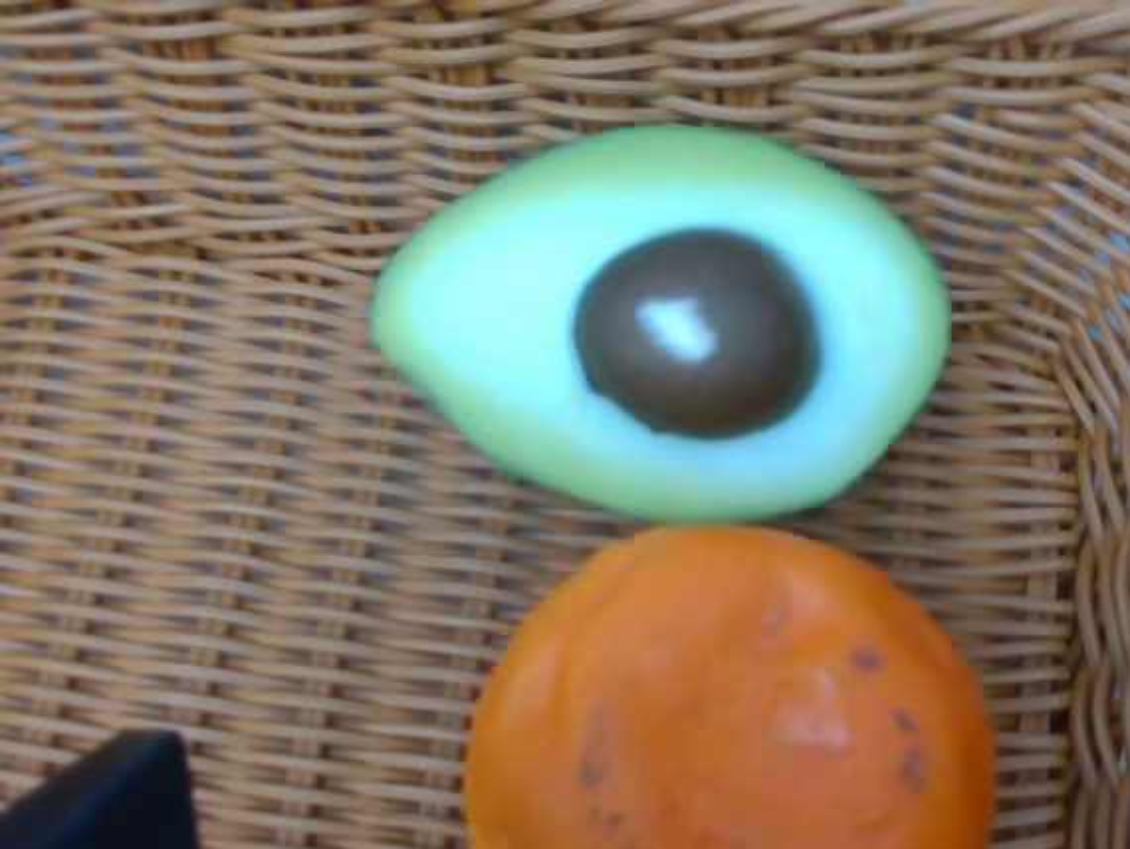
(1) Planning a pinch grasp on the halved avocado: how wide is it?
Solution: about 7.5 centimeters
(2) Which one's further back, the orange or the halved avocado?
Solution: the halved avocado
